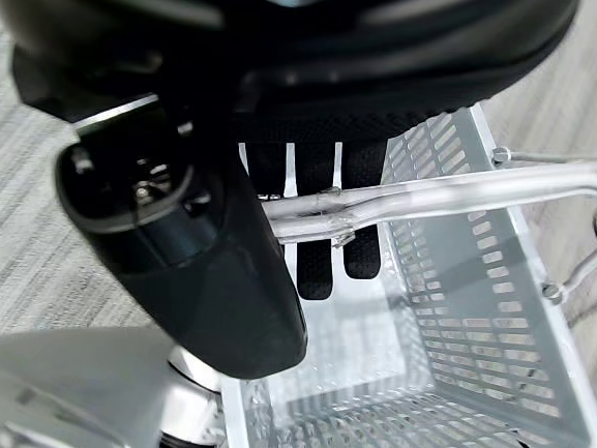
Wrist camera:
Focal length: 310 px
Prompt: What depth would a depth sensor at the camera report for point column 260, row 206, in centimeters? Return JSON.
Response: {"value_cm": 7.3}

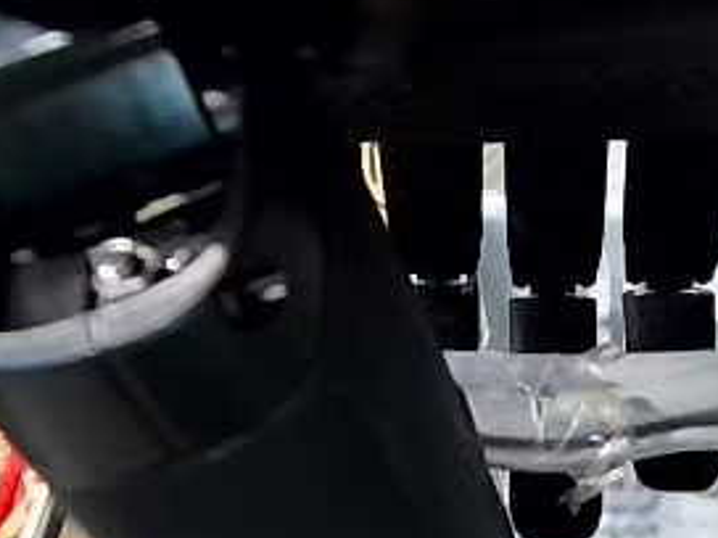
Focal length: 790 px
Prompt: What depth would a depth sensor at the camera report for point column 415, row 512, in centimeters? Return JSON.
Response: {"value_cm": 6.8}

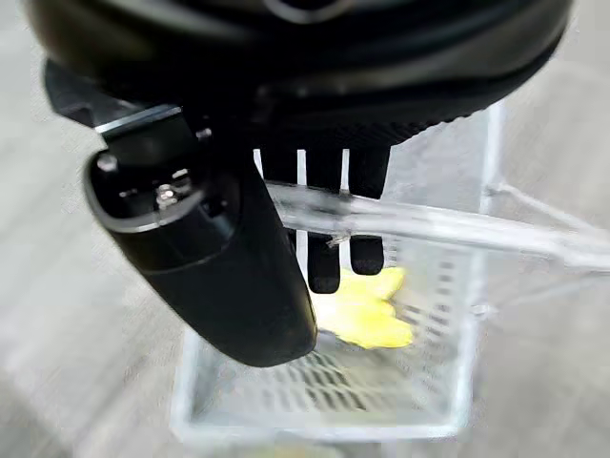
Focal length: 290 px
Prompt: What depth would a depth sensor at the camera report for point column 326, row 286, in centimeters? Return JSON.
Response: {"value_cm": 13.0}

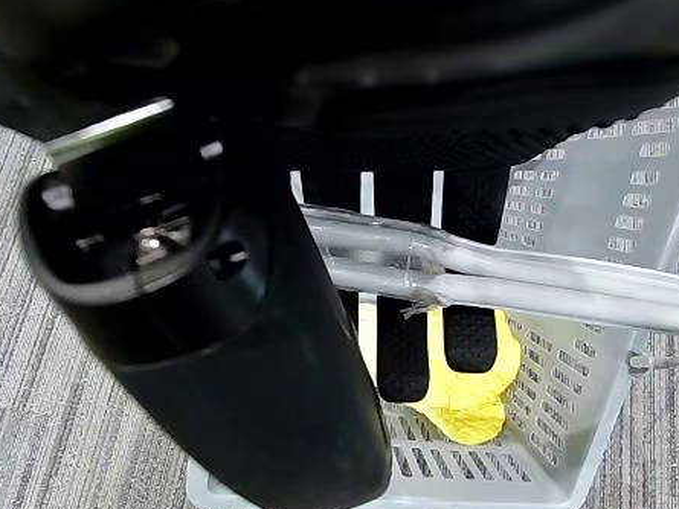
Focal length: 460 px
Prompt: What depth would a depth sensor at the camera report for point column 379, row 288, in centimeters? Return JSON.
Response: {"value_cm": 10.3}

